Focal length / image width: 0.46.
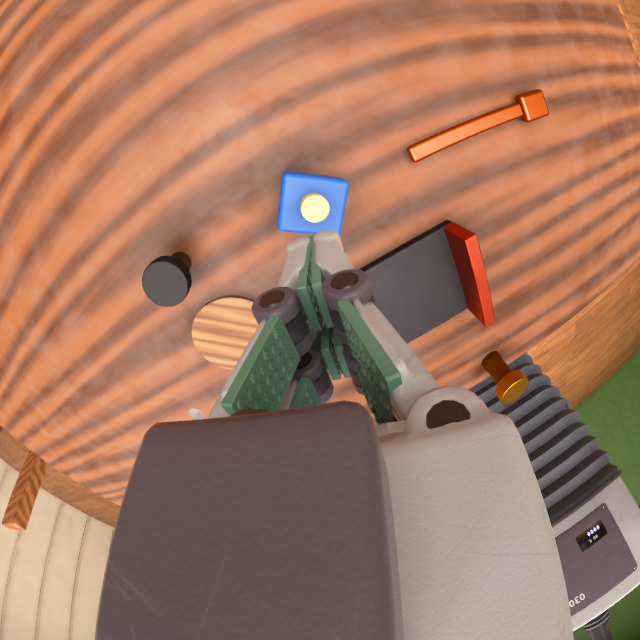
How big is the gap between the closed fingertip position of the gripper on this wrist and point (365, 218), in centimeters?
16.8

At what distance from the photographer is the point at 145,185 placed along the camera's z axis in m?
0.221

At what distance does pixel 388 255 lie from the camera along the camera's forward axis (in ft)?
0.944

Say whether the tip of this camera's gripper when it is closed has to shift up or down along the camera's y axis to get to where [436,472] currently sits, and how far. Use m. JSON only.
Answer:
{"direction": "down", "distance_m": 0.035}

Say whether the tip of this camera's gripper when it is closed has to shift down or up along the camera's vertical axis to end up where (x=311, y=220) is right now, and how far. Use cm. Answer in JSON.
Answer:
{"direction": "up", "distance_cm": 6.7}

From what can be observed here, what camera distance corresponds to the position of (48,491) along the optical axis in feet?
6.824

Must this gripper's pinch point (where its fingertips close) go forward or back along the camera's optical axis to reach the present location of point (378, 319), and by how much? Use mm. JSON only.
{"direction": "back", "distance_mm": 55}

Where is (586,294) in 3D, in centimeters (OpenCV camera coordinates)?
(49.0, -4.7, 38.0)

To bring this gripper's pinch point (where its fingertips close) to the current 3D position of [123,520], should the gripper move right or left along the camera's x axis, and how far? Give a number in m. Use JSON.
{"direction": "left", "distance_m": 0.026}

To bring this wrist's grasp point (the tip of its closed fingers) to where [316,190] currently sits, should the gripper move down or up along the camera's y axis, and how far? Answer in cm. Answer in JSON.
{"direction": "up", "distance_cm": 9.3}

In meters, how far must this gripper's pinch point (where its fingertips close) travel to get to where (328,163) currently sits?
0.166

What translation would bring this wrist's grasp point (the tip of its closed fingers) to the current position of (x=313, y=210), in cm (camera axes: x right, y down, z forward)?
(-0.8, -7.3, 8.0)

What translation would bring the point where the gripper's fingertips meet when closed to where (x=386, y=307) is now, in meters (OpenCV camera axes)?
(0.070, -0.003, 0.183)

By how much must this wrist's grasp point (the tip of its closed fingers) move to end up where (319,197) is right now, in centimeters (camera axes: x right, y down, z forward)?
(-0.4, -8.3, 7.6)

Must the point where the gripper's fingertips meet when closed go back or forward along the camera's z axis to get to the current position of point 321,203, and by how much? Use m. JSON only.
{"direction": "forward", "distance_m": 0.078}

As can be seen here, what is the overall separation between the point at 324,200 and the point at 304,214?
0.062ft

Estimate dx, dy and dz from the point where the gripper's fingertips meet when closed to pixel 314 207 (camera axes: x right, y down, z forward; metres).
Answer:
(-0.007, -0.075, 0.079)

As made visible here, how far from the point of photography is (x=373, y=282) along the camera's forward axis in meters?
0.299

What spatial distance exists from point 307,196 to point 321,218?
21 millimetres

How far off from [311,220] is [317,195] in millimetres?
21
